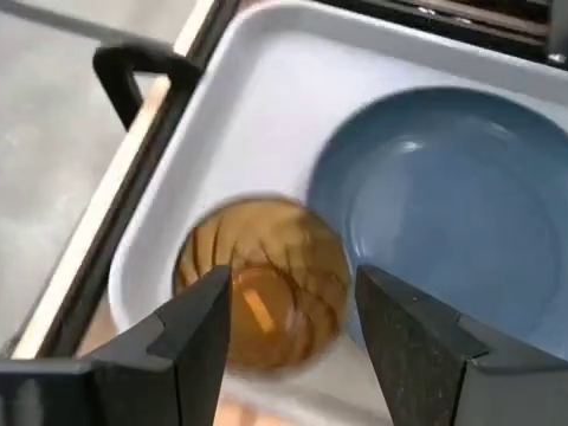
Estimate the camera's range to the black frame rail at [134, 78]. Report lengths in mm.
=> 345
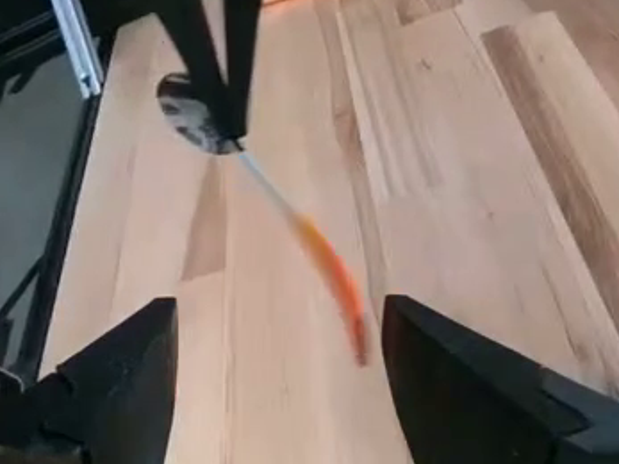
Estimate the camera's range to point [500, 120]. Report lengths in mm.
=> 348
